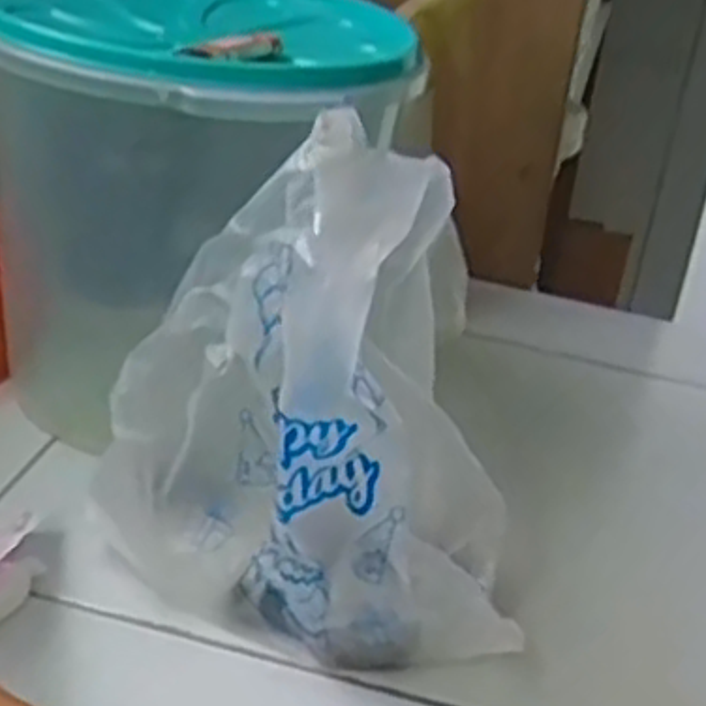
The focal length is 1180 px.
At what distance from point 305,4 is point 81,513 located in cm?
34.0

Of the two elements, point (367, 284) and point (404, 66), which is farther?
point (404, 66)

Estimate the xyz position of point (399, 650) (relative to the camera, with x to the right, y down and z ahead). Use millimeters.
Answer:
(21, 134, 529)

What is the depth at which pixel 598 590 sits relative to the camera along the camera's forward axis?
105.5 cm

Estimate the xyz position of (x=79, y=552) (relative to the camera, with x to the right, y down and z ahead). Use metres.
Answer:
(-0.138, 0.101, 0.593)

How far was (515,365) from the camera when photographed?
37.14 inches

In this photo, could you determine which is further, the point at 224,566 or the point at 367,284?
the point at 224,566

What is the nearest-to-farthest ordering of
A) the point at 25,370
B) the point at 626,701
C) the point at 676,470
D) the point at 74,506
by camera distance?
1. the point at 74,506
2. the point at 25,370
3. the point at 676,470
4. the point at 626,701

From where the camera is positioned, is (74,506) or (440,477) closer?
(440,477)

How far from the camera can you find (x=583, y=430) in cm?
96.7

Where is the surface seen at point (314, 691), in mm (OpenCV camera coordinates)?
(-18, 154, 535)

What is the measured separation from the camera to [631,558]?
102.8 cm

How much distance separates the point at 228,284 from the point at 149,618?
0.534ft

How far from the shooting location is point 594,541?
1036mm

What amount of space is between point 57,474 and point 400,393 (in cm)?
22.6

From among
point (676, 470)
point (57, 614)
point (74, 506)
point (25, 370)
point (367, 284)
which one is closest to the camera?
point (367, 284)

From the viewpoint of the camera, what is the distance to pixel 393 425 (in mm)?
494

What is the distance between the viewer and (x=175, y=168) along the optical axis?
677 millimetres

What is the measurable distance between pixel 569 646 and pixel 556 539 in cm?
11.5

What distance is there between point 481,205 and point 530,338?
12.1 centimetres

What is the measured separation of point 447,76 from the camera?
87.9 centimetres

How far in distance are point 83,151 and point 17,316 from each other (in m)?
0.110

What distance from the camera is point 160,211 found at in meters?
0.692
